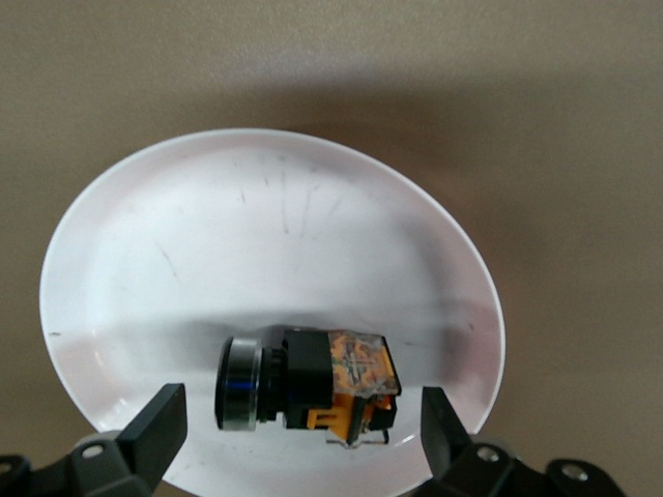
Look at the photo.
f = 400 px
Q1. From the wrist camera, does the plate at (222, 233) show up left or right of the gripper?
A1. Left

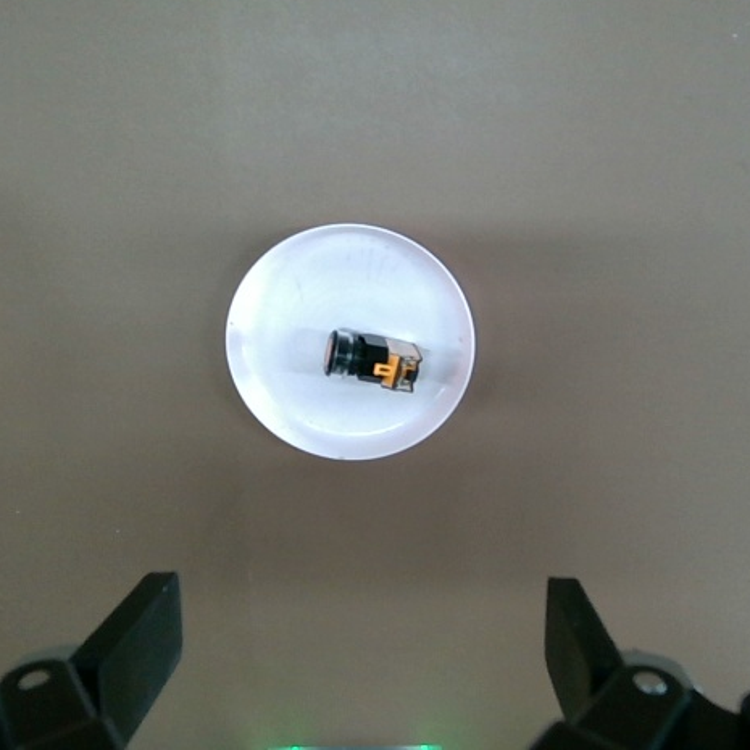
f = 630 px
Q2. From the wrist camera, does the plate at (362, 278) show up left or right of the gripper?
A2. Left

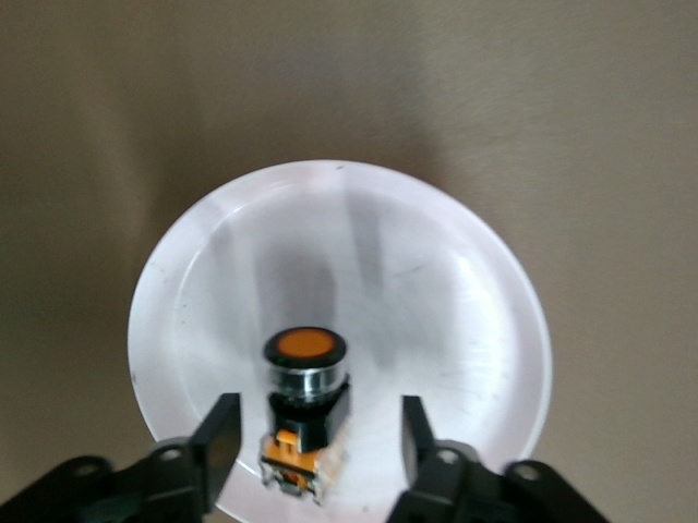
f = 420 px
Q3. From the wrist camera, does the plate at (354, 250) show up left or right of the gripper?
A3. Right

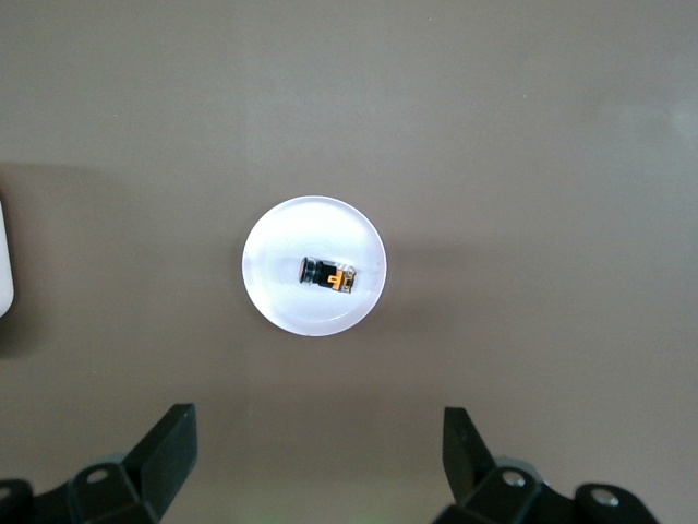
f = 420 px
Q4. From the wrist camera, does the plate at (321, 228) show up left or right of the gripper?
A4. Left

